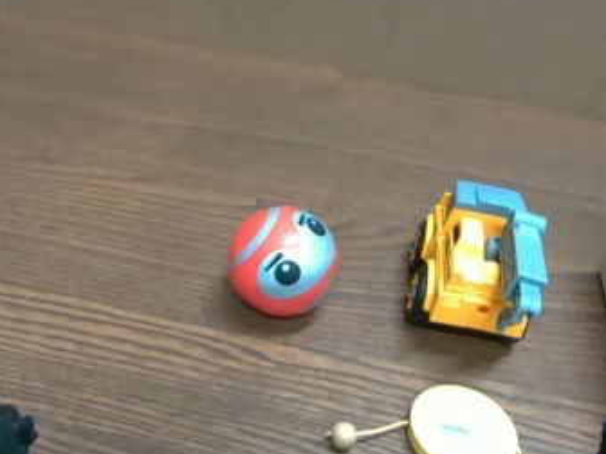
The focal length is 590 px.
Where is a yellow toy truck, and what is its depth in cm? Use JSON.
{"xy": [477, 290], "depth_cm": 29.1}
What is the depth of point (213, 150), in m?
0.454
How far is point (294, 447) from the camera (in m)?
0.265
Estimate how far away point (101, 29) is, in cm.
61.2
